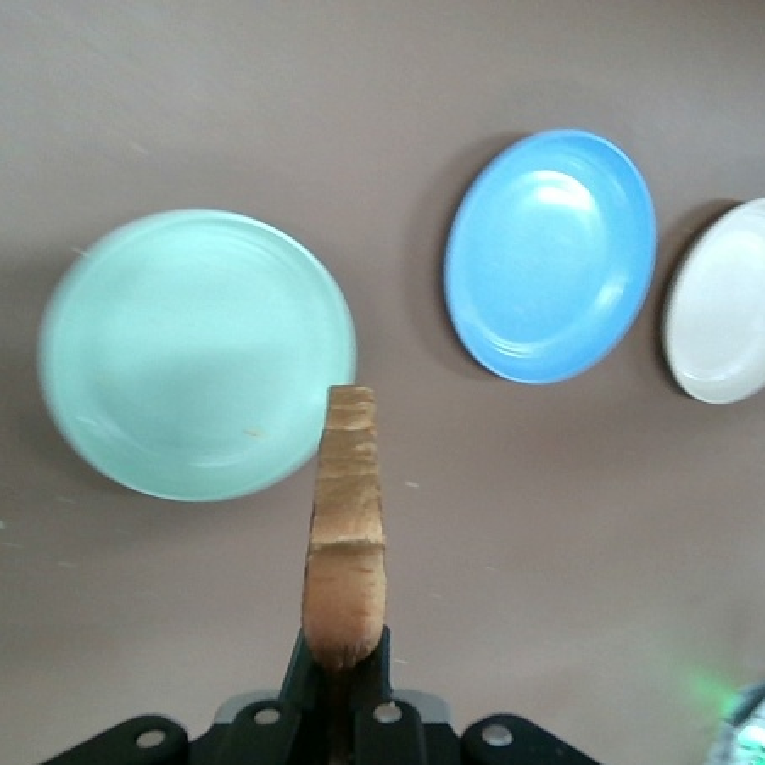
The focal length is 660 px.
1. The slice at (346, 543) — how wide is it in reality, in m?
0.015
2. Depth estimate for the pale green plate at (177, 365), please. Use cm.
44.7
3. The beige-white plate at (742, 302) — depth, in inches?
25.7
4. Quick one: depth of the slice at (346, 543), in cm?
12.8
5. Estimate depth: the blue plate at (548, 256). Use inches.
21.1
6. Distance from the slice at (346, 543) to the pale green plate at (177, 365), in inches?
13.8
